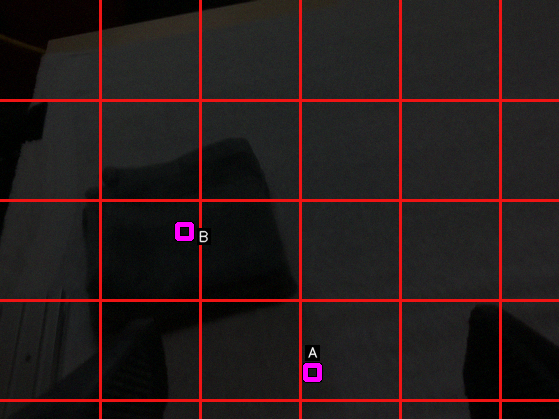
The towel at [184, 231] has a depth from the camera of 0.420 m.
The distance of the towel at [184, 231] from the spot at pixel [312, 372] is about 0.146 m.
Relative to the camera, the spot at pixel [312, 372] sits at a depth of 0.388 m.
